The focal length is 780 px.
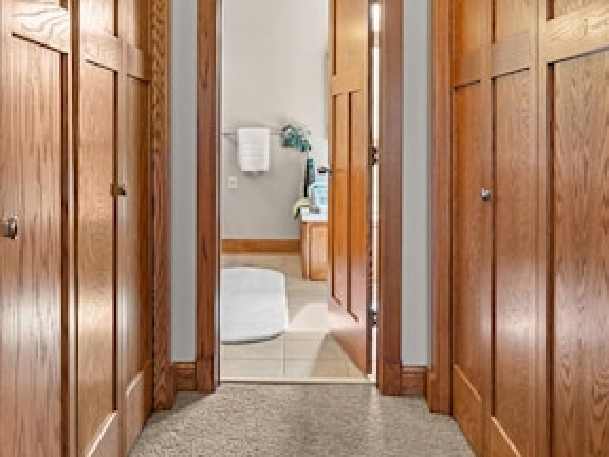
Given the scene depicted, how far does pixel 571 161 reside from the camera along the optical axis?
184cm

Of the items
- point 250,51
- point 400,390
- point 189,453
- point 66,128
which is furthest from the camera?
point 250,51

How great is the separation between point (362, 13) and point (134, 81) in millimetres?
1228

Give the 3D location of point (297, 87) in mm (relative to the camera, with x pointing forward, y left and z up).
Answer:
(6912, 69, 1264)

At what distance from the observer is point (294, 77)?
22.7ft

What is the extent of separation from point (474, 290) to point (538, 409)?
752 mm

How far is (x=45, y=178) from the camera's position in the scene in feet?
5.78

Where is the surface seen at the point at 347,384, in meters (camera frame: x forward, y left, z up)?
(3.52, -0.19, -0.67)

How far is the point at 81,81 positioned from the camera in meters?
2.01

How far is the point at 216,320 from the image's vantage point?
3.35 meters

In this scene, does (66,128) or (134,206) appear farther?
(134,206)

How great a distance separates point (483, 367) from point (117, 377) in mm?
1201

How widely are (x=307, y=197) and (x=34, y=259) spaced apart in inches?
204

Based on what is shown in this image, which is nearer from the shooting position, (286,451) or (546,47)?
(546,47)

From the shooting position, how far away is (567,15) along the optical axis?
1.82 meters

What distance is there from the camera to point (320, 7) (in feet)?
22.3

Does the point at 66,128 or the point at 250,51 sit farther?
the point at 250,51

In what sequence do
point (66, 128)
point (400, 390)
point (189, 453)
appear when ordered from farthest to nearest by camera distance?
point (400, 390)
point (189, 453)
point (66, 128)

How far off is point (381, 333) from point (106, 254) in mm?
1377

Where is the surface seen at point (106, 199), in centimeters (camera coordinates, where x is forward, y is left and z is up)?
(237, 60, 9)

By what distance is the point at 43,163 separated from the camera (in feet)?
5.74

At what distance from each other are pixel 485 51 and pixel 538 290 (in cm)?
88

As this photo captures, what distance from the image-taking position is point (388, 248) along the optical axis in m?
3.31
